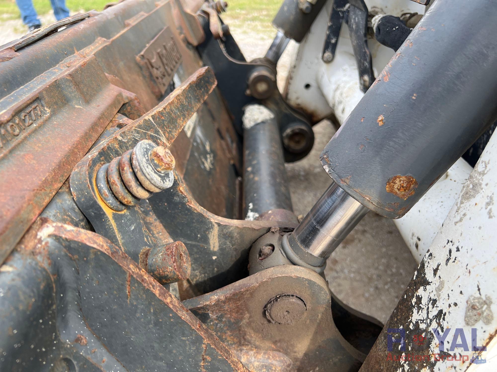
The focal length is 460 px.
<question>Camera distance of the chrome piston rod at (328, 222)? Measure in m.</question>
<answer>0.409</answer>
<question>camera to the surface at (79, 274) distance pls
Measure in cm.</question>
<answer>29.5</answer>
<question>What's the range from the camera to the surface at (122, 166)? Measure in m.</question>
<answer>0.313</answer>
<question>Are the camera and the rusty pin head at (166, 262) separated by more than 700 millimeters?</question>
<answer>No.</answer>
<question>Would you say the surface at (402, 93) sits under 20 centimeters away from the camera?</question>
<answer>No.</answer>
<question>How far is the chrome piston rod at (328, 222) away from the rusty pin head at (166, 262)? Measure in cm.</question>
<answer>15.1</answer>
